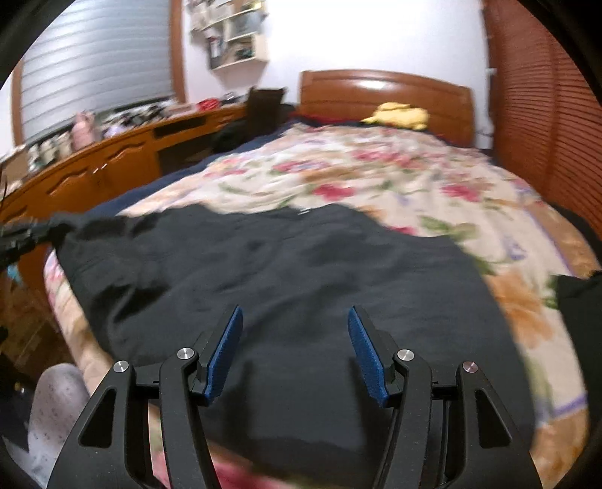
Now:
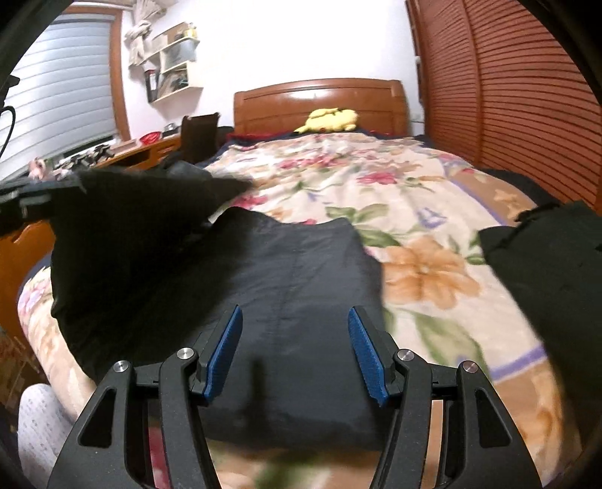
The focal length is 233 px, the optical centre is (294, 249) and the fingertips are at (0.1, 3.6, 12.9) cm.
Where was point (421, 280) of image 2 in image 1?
[515, 317]
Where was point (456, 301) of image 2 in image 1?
[537, 342]
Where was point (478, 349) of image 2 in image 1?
[548, 389]
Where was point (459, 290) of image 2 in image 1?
[539, 332]
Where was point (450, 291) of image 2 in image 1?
[533, 331]
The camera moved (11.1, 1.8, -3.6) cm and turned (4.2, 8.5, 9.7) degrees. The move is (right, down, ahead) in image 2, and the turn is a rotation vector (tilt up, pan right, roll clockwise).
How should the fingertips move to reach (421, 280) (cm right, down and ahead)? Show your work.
Match in image 1: (515, 317)
Lens distortion: too large to triangulate
Depth by eye ≈ 26.6 cm
Right of the camera ≈ 16.5 cm
Down from the camera ≈ 3.9 cm
Offset = (right, down, depth) - fingertips = (16.5, 3.9, 26.6) - (0.1, 3.6, 12.9) = (16.4, 0.3, 13.7) cm
Would the fingertips close on that exact spot? no
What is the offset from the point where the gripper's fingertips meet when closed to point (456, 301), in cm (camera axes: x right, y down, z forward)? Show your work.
Match in image 1: (537, 342)
Lens distortion: too large to triangulate
Depth by eye ≈ 22.4 cm
Right of the camera ≈ 19.5 cm
Down from the camera ≈ 6.2 cm
Offset = (right, down, depth) - fingertips = (19.5, 6.2, 22.4) - (0.1, 3.6, 12.9) = (19.4, 2.6, 9.5) cm
Would the fingertips close on that exact spot? no
